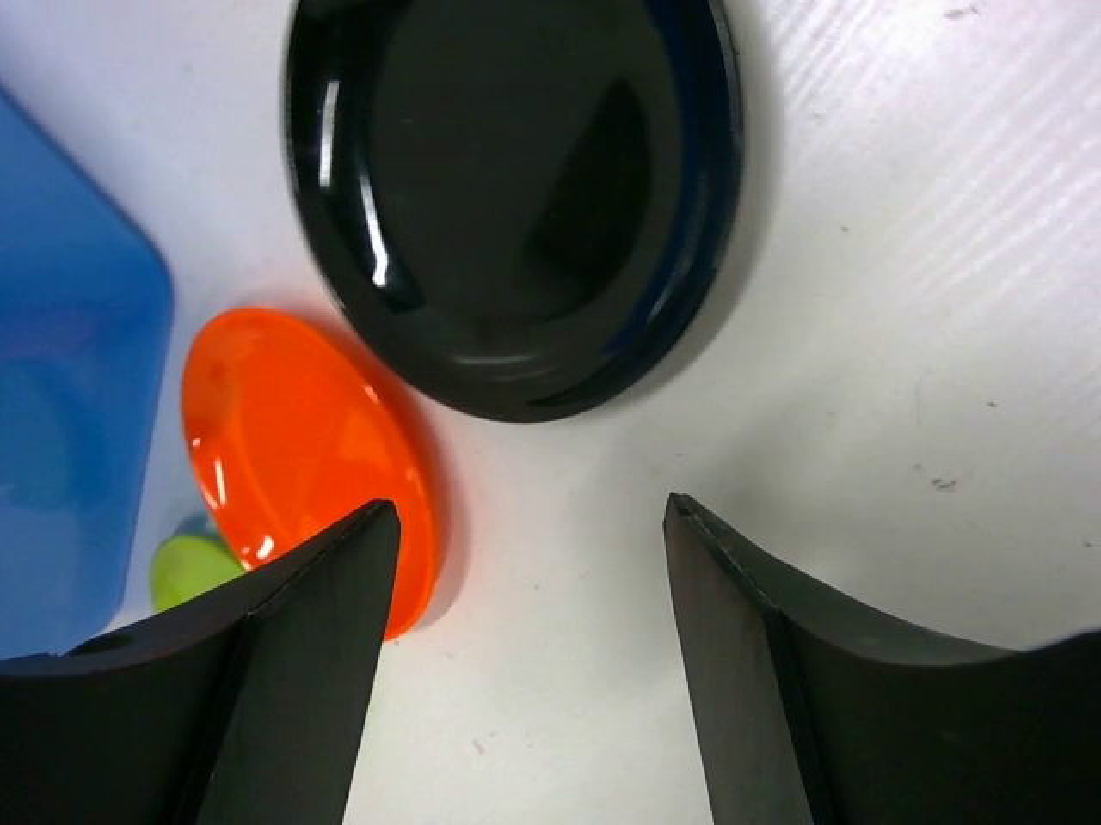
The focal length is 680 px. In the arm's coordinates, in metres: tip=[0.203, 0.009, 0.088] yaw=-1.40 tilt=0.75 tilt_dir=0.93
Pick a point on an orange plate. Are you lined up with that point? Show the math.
Orange plate: at (296, 442)
Spot straight below the gripper: (657, 415)
Gap right in the picture ≈ -0.159 m
Gap up in the picture ≈ -0.038 m
Picture right, in the arm's axes = (cos(yaw), sin(yaw)) = (cos(-1.40), sin(-1.40)) = (0.170, -0.985)
Picture up, in the arm's axes = (-sin(yaw), cos(yaw)) = (0.985, 0.170)
Move = gap right × picture right + gap up × picture up = -0.159 × (0.170, -0.985) + (-0.038) × (0.985, 0.170) = (-0.064, 0.150) m
New position = tip + move = (0.203, 0.009) + (-0.064, 0.150) = (0.139, 0.159) m
Distance to move = √((-0.064)² + 0.150²) = 0.163 m
Lined up (within 0.02 m)? 0.163 ≥ 0.02, so no
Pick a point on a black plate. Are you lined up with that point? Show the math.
Black plate: at (518, 167)
Spot straight below the gripper: (657, 415)
Gap right in the picture ≈ -0.041 m
Gap up in the picture ≈ 0.070 m
Picture right, in the arm's axes = (cos(yaw), sin(yaw)) = (cos(-1.40), sin(-1.40)) = (0.170, -0.985)
Picture up, in the arm's axes = (-sin(yaw), cos(yaw)) = (0.985, 0.170)
Move = gap right × picture right + gap up × picture up = -0.041 × (0.170, -0.985) + 0.070 × (0.985, 0.170) = (0.062, 0.052) m
New position = tip + move = (0.203, 0.009) + (0.062, 0.052) = (0.265, 0.061) m
Distance to move = √(0.062² + 0.052²) = 0.081 m
Lined up (within 0.02 m)? 0.081 ≥ 0.02, so no
